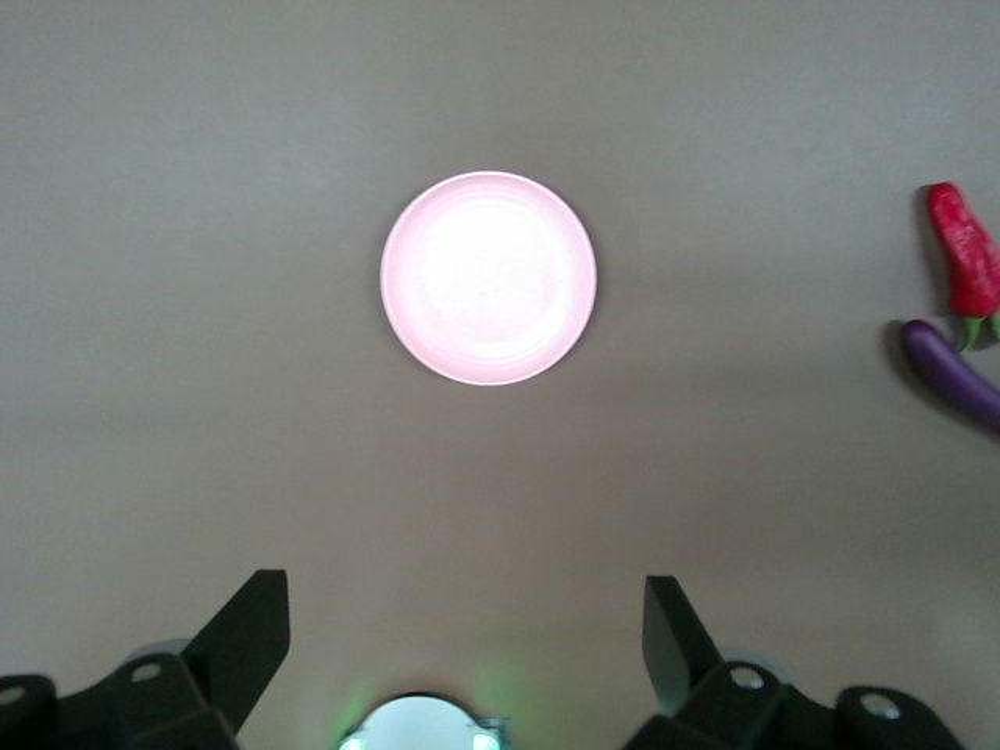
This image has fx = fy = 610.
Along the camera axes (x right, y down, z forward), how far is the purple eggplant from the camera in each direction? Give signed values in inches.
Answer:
(16.7, -0.5, 22.9)
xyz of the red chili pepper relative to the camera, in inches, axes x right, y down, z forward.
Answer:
(17.3, -4.6, 22.1)
